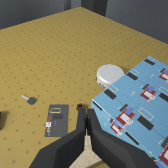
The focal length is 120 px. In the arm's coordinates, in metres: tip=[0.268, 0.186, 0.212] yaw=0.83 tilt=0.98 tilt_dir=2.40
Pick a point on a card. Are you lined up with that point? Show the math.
Card: pixel (57, 121)
Going straight down, the gripper lands at: (81, 154)
Gap right in the image ≈ -0.061 m
Gap up in the image ≈ 0.077 m
Image right, in the arm's axes = (cos(yaw), sin(yaw)) = (cos(0.83), sin(0.83)) = (0.675, 0.738)
Image up, in the arm's axes = (-sin(yaw), cos(yaw)) = (-0.738, 0.675)
Move = gap right × image right + gap up × image up = -0.061 × (0.675, 0.738) + 0.077 × (-0.738, 0.675) = (-0.098, 0.007) m
Goal = tip + move = (0.268, 0.186) + (-0.098, 0.007) = (0.170, 0.193) m
Length of the move = √((-0.098)² + 0.007²) = 0.098 m
Lined up (within 0.02 m)? 0.098 ≥ 0.02, so no
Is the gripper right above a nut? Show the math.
Nut: pixel (79, 105)
Going straight down, the gripper lands at: (81, 154)
Gap right in the image ≈ -0.002 m
Gap up in the image ≈ 0.120 m
Image right, in the arm's axes = (cos(yaw), sin(yaw)) = (cos(0.83), sin(0.83)) = (0.675, 0.738)
Image up, in the arm's axes = (-sin(yaw), cos(yaw)) = (-0.738, 0.675)
Move = gap right × image right + gap up × image up = -0.002 × (0.675, 0.738) + 0.120 × (-0.738, 0.675) = (-0.090, 0.080) m
Goal = tip + move = (0.268, 0.186) + (-0.090, 0.080) = (0.178, 0.266) m
Length of the move = √((-0.090)² + 0.080²) = 0.120 m
Lined up (within 0.02 m)? 0.120 ≥ 0.02, so no
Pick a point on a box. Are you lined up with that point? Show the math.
Box: pixel (138, 109)
Going straight down, the gripper lands at: (81, 154)
Gap right in the image ≈ 0.108 m
Gap up in the image ≈ 0.065 m
Image right, in the arm's axes = (cos(yaw), sin(yaw)) = (cos(0.83), sin(0.83)) = (0.675, 0.738)
Image up, in the arm's axes = (-sin(yaw), cos(yaw)) = (-0.738, 0.675)
Move = gap right × image right + gap up × image up = 0.108 × (0.675, 0.738) + 0.065 × (-0.738, 0.675) = (0.025, 0.124) m
Goal = tip + move = (0.268, 0.186) + (0.025, 0.124) = (0.293, 0.310) m
Length of the move = √(0.025² + 0.124²) = 0.126 m
Lined up (within 0.02 m)? 0.126 ≥ 0.02, so no
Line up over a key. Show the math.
Key: pixel (29, 99)
Going straight down, the gripper lands at: (81, 154)
Gap right in the image ≈ -0.145 m
Gap up in the image ≈ 0.138 m
Image right, in the arm's axes = (cos(yaw), sin(yaw)) = (cos(0.83), sin(0.83)) = (0.675, 0.738)
Image up, in the arm's axes = (-sin(yaw), cos(yaw)) = (-0.738, 0.675)
Move = gap right × image right + gap up × image up = -0.145 × (0.675, 0.738) + 0.138 × (-0.738, 0.675) = (-0.200, -0.014) m
Goal = tip + move = (0.268, 0.186) + (-0.200, -0.014) = (0.068, 0.172) m
Length of the move = √((-0.200)² + (-0.014)²) = 0.200 m
Lined up already (within 0.02 m)? 0.200 ≥ 0.02, so no
